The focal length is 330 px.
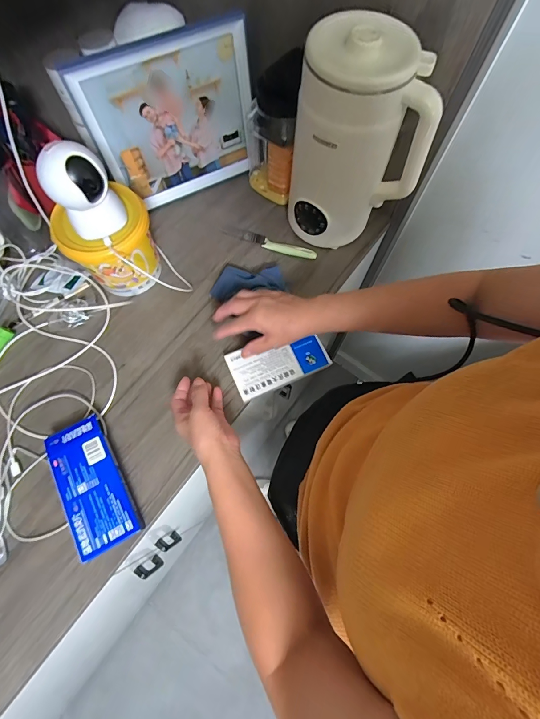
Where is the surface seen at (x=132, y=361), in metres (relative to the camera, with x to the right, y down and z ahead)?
(-0.221, 0.003, 0.538)

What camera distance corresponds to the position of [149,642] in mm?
1145

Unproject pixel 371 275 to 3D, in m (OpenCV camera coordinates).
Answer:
(0.226, -0.188, 0.746)

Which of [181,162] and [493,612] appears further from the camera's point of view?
[181,162]

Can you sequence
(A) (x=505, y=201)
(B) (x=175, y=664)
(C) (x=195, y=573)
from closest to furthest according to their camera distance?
(A) (x=505, y=201)
(B) (x=175, y=664)
(C) (x=195, y=573)

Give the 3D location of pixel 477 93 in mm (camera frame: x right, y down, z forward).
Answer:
(296, -379, 476)

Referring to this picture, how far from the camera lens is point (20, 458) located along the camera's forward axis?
1.586 feet

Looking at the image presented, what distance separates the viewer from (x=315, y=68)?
1.243 feet

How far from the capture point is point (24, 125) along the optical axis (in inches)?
19.00

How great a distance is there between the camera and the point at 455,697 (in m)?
0.152

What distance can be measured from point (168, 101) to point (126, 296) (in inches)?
12.40

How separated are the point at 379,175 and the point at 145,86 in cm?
37.0

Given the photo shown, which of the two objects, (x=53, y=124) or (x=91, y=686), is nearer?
(x=53, y=124)

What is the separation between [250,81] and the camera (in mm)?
563

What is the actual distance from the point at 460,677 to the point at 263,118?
0.652 m

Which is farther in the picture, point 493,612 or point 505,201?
point 505,201

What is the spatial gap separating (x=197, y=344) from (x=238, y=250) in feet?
0.671

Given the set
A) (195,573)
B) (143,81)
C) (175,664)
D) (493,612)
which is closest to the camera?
(493,612)

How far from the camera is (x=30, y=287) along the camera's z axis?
1.900 ft

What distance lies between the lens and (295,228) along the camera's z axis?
613 mm

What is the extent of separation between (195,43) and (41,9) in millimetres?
249

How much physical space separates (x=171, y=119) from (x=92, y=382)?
1.470 ft

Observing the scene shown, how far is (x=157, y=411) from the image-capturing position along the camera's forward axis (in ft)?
1.694
